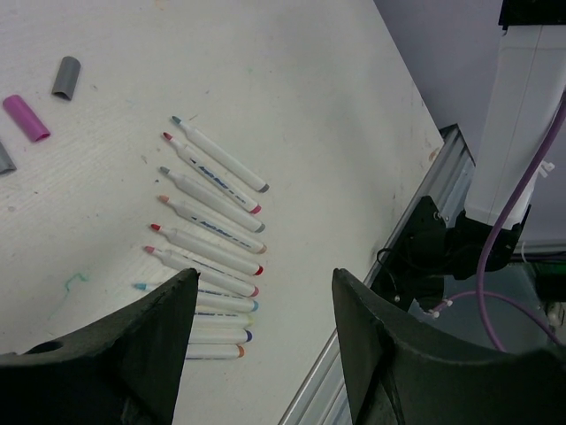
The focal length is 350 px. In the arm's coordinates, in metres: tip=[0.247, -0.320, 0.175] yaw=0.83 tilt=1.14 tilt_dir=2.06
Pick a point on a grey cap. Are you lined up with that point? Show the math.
Grey cap: at (65, 81)
Where the gripper would land, going straight down: (154, 275)
Offset right in the image ≈ -0.078 m
Offset up in the image ≈ 0.139 m
Image right, in the arm's axes = (cos(yaw), sin(yaw)) = (cos(0.83), sin(0.83)) = (0.675, 0.738)
Image up, in the arm's axes = (-sin(yaw), cos(yaw)) = (-0.738, 0.675)
Move = offset right · image right + offset up · image up = -0.078 · (0.675, 0.738) + 0.139 · (-0.738, 0.675) = (-0.155, 0.036) m
New position = tip + move = (0.247, -0.320) + (-0.155, 0.036) = (0.092, -0.284) m
Length of the move = √((-0.155)² + 0.036²) = 0.159 m
Lined up (within 0.02 m)? 0.159 ≥ 0.02, so no
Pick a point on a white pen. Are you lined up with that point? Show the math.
White pen: at (193, 133)
Where the gripper would land, going straight down: (154, 275)
Offset right in the image ≈ 0.023 m
Offset up in the image ≈ 0.126 m
Image right, in the arm's axes = (cos(yaw), sin(yaw)) = (cos(0.83), sin(0.83)) = (0.675, 0.738)
Image up, in the arm's axes = (-sin(yaw), cos(yaw)) = (-0.738, 0.675)
Move = offset right · image right + offset up · image up = 0.023 · (0.675, 0.738) + 0.126 · (-0.738, 0.675) = (-0.077, 0.102) m
New position = tip + move = (0.247, -0.320) + (-0.077, 0.102) = (0.170, -0.218) m
Length of the move = √((-0.077)² + 0.102²) = 0.128 m
Lined up (within 0.02 m)? 0.128 ≥ 0.02, so no
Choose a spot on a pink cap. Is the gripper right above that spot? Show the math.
Pink cap: at (16, 108)
Where the gripper would land, going straight down: (154, 275)
Offset right in the image ≈ -0.103 m
Offset up in the image ≈ 0.110 m
Image right, in the arm's axes = (cos(yaw), sin(yaw)) = (cos(0.83), sin(0.83)) = (0.675, 0.738)
Image up, in the arm's axes = (-sin(yaw), cos(yaw)) = (-0.738, 0.675)
Move = offset right · image right + offset up · image up = -0.103 · (0.675, 0.738) + 0.110 · (-0.738, 0.675) = (-0.151, -0.002) m
New position = tip + move = (0.247, -0.320) + (-0.151, -0.002) = (0.096, -0.322) m
Length of the move = √((-0.151)² + (-0.002)²) = 0.151 m
Lined up (within 0.02 m)? 0.151 ≥ 0.02, so no
